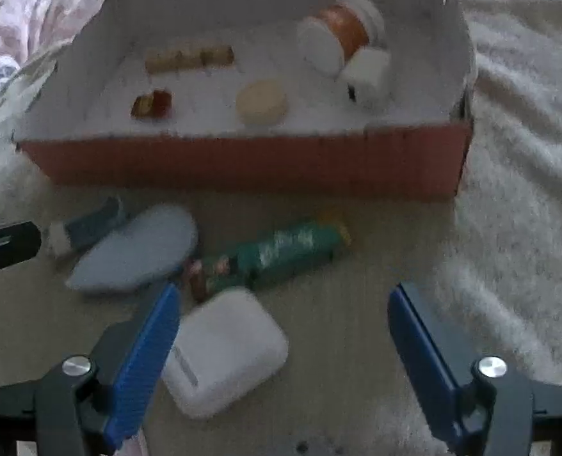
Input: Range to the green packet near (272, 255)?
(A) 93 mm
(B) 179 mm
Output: (B)
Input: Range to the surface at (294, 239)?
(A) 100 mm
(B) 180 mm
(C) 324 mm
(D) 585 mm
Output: (B)
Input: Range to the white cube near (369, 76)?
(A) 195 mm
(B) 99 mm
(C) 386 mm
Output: (A)
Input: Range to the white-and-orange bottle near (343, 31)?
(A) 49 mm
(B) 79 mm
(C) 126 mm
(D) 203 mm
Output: (D)
